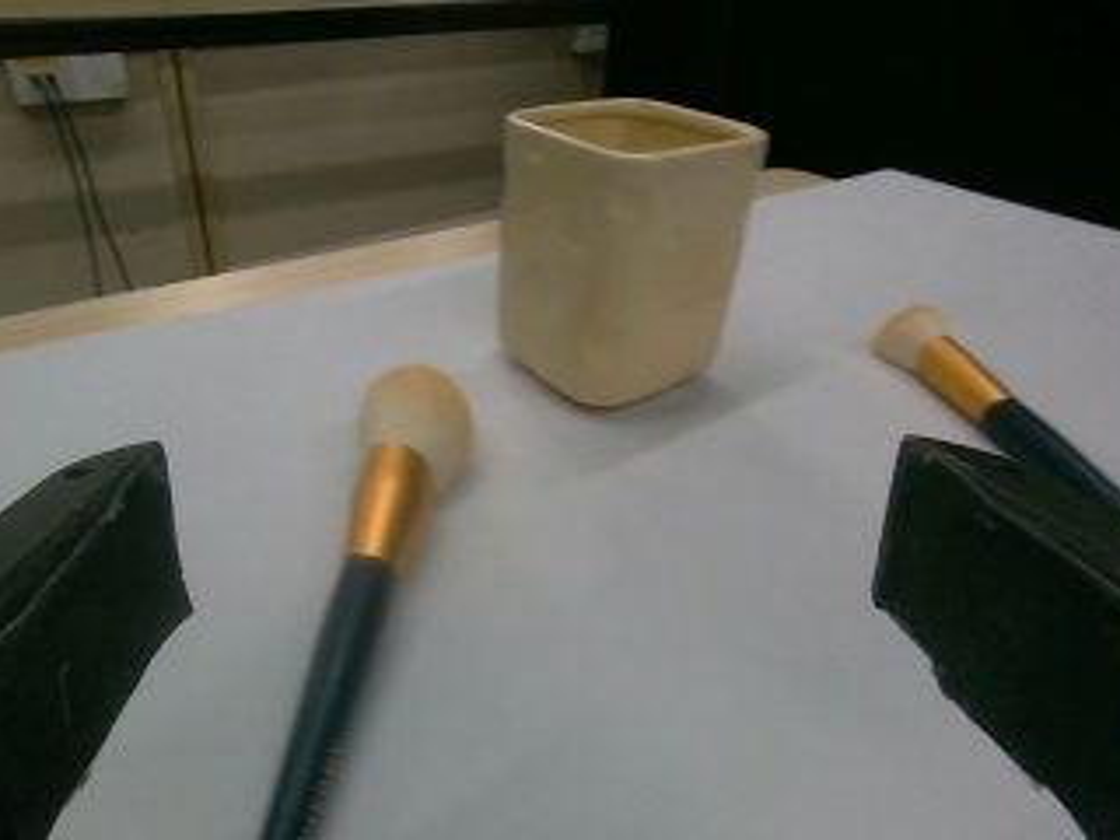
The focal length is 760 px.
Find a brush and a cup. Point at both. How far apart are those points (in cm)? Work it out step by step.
Brush: at (411, 411), depth: about 26.2 cm
Cup: at (628, 169), depth: about 26.1 cm
Difference across the image: about 11.2 cm
Depth difference = 26.2 - 26.1 = 0.1 cm
Straight-line distance = sqrt(difference across the image^2 + depth difference^2) = sqrt(11.2^2 + 0.1^2) = 11.2 cm
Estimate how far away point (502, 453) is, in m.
0.30
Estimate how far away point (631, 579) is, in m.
0.24
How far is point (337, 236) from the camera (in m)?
1.63
